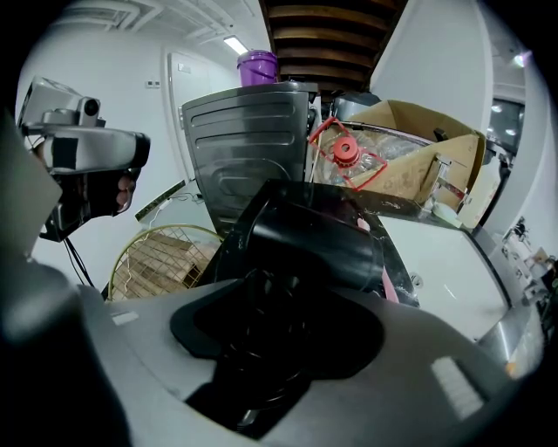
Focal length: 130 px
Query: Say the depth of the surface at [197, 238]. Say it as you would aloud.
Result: ninety-eight centimetres
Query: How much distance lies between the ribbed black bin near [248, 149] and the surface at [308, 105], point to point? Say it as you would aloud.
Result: twenty-six centimetres
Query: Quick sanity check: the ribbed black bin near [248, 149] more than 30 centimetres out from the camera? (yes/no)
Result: yes
